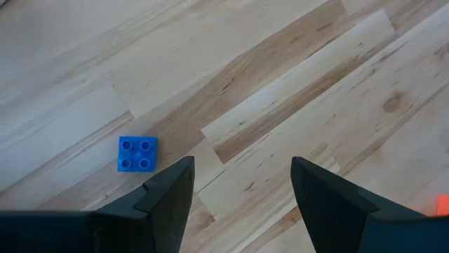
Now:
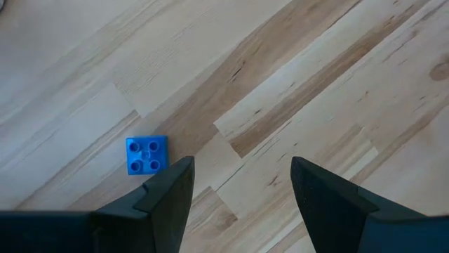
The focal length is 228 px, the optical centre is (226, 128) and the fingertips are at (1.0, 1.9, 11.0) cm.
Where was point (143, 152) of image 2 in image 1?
[134, 151]
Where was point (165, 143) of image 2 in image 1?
[156, 143]
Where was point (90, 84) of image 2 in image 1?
[88, 82]
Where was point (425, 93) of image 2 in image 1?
[379, 121]
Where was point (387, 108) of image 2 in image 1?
[349, 131]
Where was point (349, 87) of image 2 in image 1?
[320, 110]
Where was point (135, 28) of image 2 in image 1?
[138, 36]
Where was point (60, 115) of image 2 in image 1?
[54, 108]
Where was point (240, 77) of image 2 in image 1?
[229, 91]
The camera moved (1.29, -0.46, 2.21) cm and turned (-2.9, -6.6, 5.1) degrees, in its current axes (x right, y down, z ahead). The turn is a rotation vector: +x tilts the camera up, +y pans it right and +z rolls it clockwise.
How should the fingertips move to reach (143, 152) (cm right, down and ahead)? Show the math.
Same point in image 1: (134, 151)
Lens distortion: small
Corrected for the turn = (134, 151) rotated by (2.9, 6.6, -5.1) degrees = (165, 145)
Parallax in x = 165 - 143 = 22 px
Pixels from centre = 165 - 226 = -61 px
Depth = (focal length × move right - pixels from centre × move ahead) / parallax = (228 × 1.29 - (-61) × 2.21) / 22 = (294.12 - (-134.81)) / 22 = 428.93 / 22 = 19.5 cm
Right of the camera = (x - centre x) × depth / focal length = (143 - 226) × 19.5 / 228 = -7.1 cm
Down from the camera = (y - centre y) × depth / focal length = (152 - 128) × 19.5 / 228 = 2.1 cm
Offset = (right, down, depth) - fingertips = (-7.1, 2.1, 19.5) - (1.0, 1.9, 11.0) = (-8.1, 0.2, 8.5) cm
If I closed now, would that point be between the fingertips? no
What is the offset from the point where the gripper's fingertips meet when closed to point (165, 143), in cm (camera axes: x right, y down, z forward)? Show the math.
Same point in image 1: (156, 143)
Lens distortion: small
Corrected for the turn = (156, 143) rotated by (2.9, 6.6, -5.1) degrees = (185, 136)
Parallax in x = 185 - 165 = 20 px
Pixels from centre = 185 - 226 = -41 px
Depth = (focal length × move right - pixels from centre × move ahead) / parallax = (228 × 1.29 - (-41) × 2.21) / 20 = (294.12 - (-90.61)) / 20 = 384.73 / 20 = 19.2 cm
Right of the camera = (x - centre x) × depth / focal length = (165 - 226) × 19.2 / 228 = -5.1 cm
Down from the camera = (y - centre y) × depth / focal length = (143 - 128) × 19.2 / 228 = 1.3 cm
Offset = (right, down, depth) - fingertips = (-5.1, 1.3, 19.2) - (1.0, 1.9, 11.0) = (-6.1, -0.6, 8.2) cm
If I closed now, would that point be between the fingertips? no
